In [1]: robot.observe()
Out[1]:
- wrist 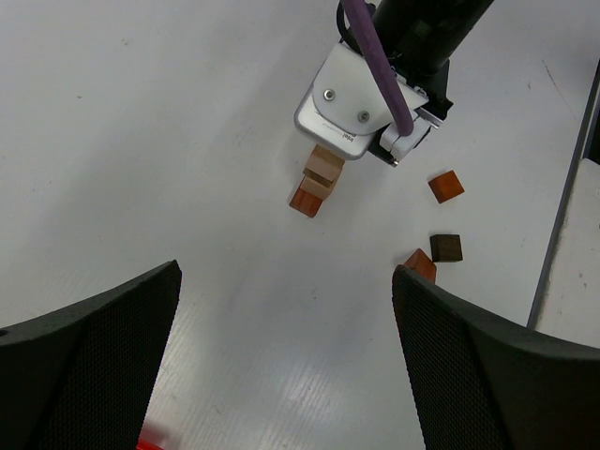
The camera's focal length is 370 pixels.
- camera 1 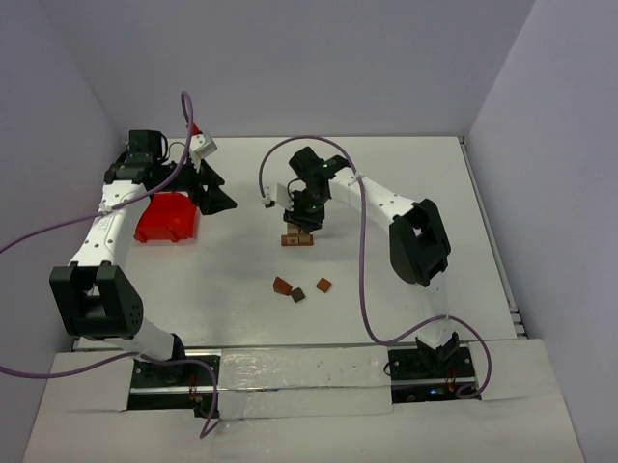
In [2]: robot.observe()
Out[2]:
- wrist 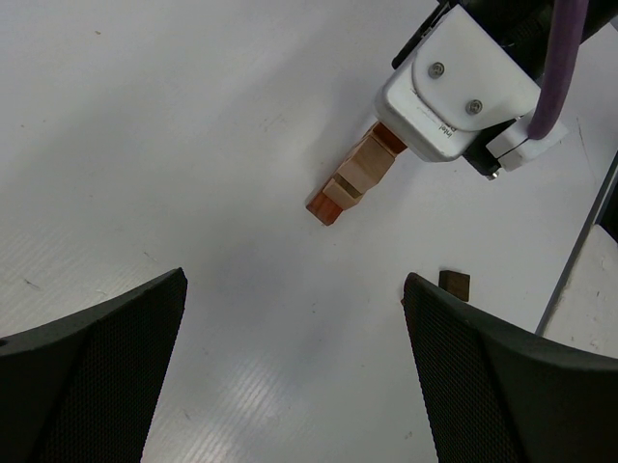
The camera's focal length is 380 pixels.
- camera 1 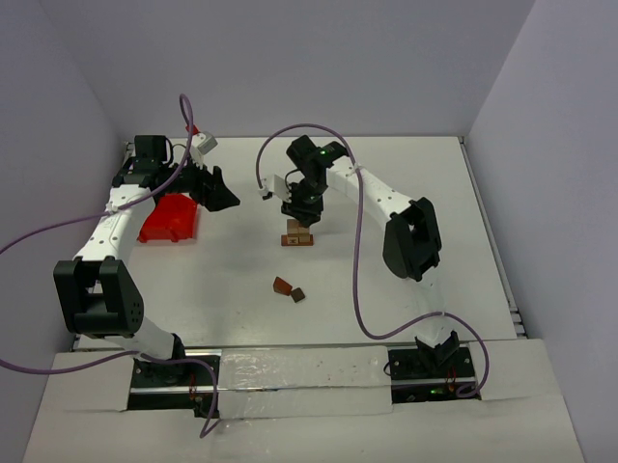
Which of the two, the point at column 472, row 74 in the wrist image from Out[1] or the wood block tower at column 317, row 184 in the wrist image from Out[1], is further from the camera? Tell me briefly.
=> The point at column 472, row 74 in the wrist image from Out[1] sits farther back.
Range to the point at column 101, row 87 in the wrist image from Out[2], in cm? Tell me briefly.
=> Maybe 33.0 centimetres.
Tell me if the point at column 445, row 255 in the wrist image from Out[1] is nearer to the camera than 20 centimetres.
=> no
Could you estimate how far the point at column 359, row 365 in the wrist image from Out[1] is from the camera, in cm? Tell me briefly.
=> 36.9 centimetres or so.
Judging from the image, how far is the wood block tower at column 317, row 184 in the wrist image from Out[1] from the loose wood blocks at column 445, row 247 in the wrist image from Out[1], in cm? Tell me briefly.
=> I'd say 16.5 centimetres.
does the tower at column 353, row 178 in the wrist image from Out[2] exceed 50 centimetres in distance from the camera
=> no
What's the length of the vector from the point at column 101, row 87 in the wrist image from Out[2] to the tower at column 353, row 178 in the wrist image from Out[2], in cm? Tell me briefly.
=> Looks like 23.7 centimetres.
